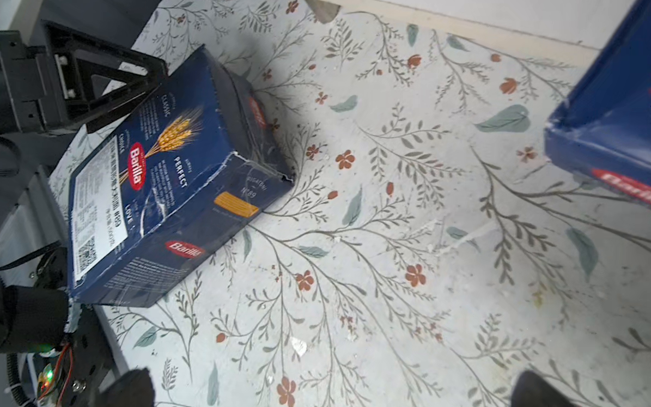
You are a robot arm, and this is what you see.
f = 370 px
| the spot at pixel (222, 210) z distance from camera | 29.5 centimetres |
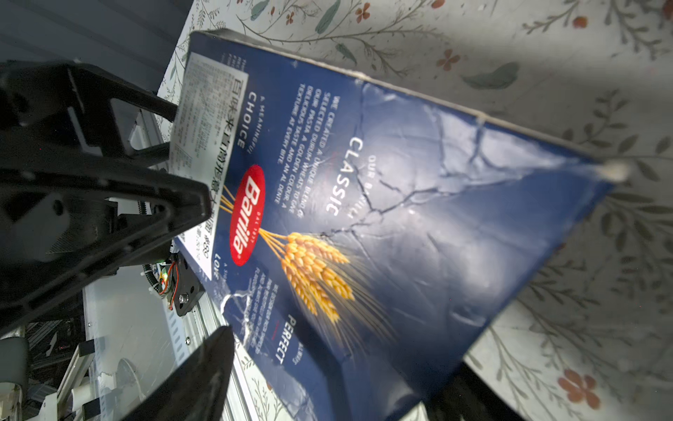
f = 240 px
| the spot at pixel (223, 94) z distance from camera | 11.8 centimetres |
